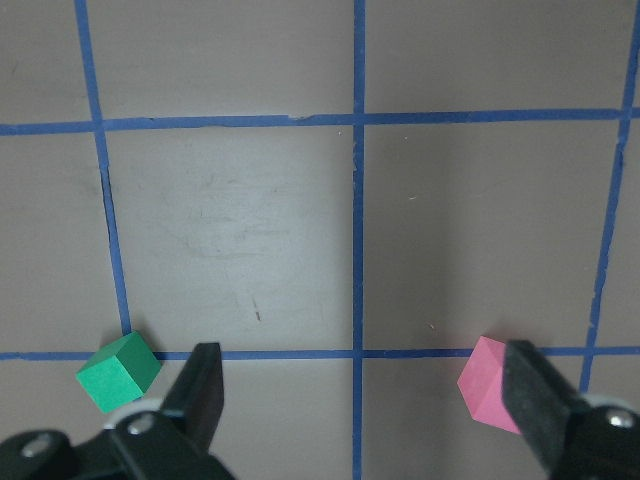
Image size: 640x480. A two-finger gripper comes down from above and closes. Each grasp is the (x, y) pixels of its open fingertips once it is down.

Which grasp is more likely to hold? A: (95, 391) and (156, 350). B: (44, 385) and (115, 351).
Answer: A

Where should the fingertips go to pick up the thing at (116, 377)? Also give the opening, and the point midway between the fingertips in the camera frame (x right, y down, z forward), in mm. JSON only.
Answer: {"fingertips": [[133, 329], [139, 401]], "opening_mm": 82, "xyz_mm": [-193, 129, 471]}

